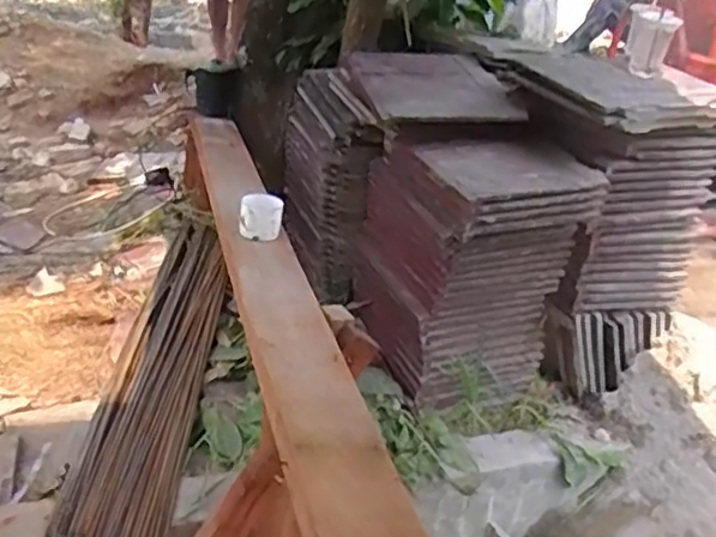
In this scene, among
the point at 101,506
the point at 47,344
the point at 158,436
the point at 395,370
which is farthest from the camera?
the point at 47,344

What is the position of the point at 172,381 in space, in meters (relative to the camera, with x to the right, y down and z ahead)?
(-0.426, 0.260, 1.678)

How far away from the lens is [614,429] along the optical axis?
1.729 meters

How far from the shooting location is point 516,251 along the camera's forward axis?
5.322ft

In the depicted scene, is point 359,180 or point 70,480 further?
point 359,180

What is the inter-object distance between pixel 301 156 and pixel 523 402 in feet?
3.048

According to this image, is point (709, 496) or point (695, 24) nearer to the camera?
point (709, 496)

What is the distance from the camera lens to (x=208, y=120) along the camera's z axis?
2.143m

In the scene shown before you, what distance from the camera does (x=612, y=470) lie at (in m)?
1.680

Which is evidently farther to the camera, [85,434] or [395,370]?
[395,370]

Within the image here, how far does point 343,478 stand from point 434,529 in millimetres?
801

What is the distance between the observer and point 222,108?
7.559 ft

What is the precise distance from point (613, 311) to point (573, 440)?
0.329m

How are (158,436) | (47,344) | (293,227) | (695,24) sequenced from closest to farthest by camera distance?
(158,436) < (47,344) < (293,227) < (695,24)

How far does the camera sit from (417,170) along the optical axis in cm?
177.1

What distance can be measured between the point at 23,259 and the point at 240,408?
1026 millimetres

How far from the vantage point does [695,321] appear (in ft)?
6.322

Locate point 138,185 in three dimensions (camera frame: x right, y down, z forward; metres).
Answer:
(-0.838, -0.318, 2.790)

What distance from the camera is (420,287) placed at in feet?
5.448

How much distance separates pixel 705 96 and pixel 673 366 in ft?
2.075

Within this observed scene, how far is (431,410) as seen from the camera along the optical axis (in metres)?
1.680

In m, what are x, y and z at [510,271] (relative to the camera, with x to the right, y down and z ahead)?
(0.333, 0.007, 1.651)

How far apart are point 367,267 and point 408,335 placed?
0.333 meters
